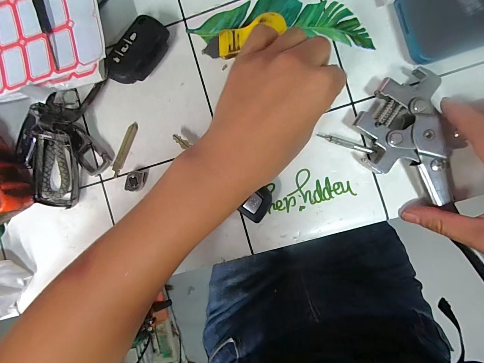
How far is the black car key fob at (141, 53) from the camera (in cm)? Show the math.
Endpoints: (161, 23), (112, 80)
Actual size ≈ 6.7 cm
Apparent size = √((161 - 112)² + (80 - 23)²) = 75 px
Focal length ≈ 250 px
Distance = focal length · actual size / apparent size = 250 · 6.7 / 75 = 22.3 cm
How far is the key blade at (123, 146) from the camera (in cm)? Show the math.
Endpoints: (136, 123), (114, 177)
Actual size ≈ 5.6 cm
Apparent size = √((136 - 114)² + (177 - 123)²) = 58 px
Distance = focal length · actual size / apparent size = 250 · 5.6 / 58 = 24.1 cm
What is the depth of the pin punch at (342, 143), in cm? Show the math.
Endpoints: (317, 133), (375, 152)
Actual size ≈ 5.2 cm
Apparent size = √((375 - 317)² + (152 - 133)²) = 61 px
Distance = focal length · actual size / apparent size = 250 · 5.2 / 61 = 21.3 cm
